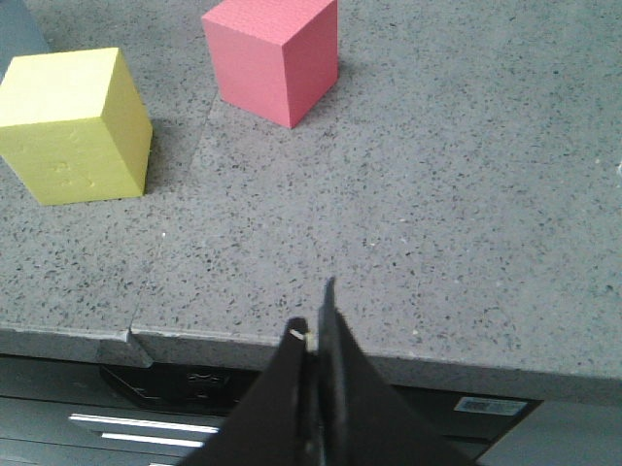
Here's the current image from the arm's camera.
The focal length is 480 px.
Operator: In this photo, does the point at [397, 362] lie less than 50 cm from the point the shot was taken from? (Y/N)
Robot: Y
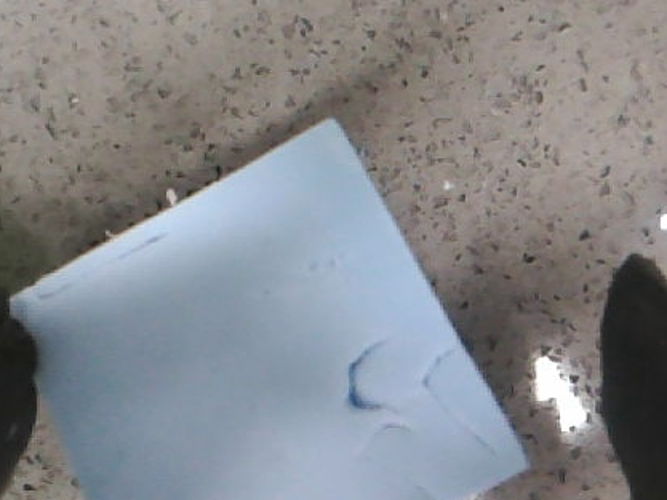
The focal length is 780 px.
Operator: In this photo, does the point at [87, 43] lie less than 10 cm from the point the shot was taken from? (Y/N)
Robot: N
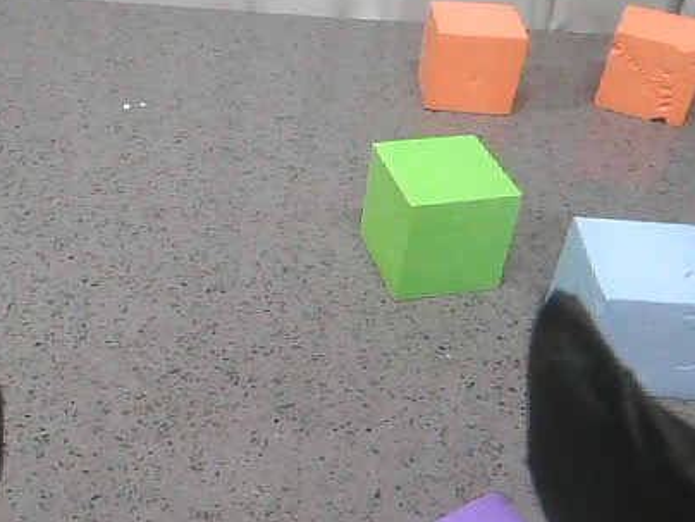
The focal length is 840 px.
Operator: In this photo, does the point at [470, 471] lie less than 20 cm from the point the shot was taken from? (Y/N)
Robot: N
